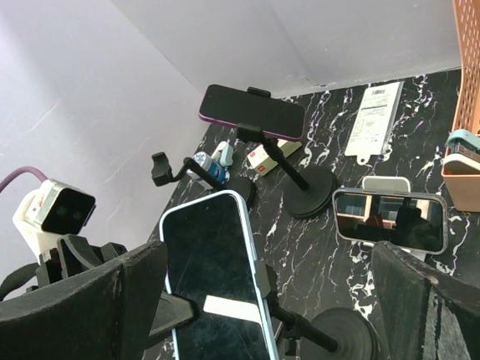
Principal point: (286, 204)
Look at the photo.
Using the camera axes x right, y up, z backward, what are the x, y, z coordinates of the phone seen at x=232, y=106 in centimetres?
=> (-7.6, 13.7, -50.9)
